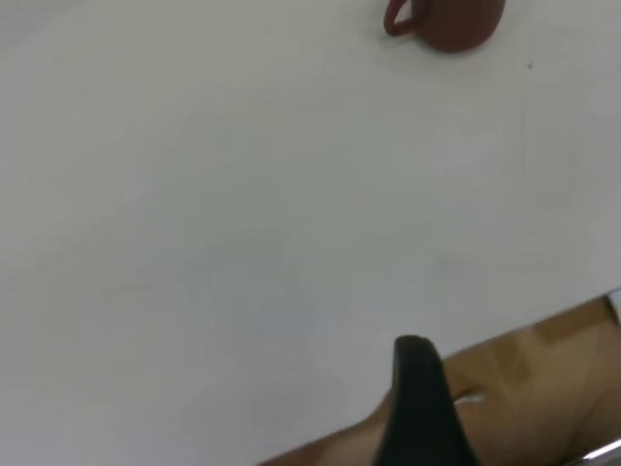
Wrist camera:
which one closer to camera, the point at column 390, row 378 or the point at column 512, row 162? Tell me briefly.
The point at column 390, row 378 sits closer.
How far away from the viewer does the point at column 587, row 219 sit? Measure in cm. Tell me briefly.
56.0 cm or so.
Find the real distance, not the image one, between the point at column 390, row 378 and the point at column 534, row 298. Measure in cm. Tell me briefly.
Just about 46.8 cm.
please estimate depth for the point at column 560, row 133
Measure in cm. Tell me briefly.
Close to 59.1 cm.
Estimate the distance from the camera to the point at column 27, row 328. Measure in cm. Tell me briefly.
Somewhere near 54.0 cm.
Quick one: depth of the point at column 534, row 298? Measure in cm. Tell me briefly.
Looks like 53.6 cm.
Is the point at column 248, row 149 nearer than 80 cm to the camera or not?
Yes.
